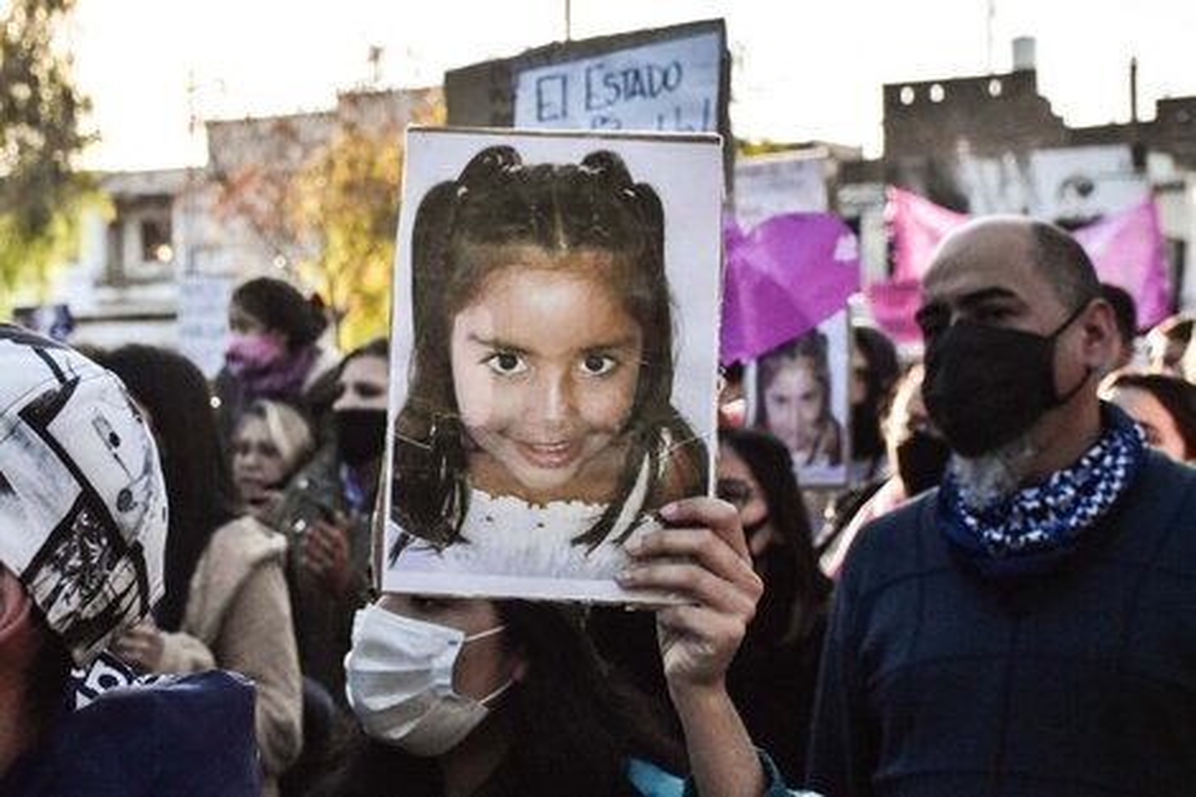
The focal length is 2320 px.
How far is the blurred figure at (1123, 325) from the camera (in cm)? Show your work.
Opposite edges: (1112, 284), (1124, 367)
Real span ≈ 28.9 cm
Span in pixels = sqrt((1124 - 1112)^2 + (367 - 284)^2) = 84 px
Distance = focal length * real span / span in pixels = 2320 * 28.9 / 84 = 798.2 cm
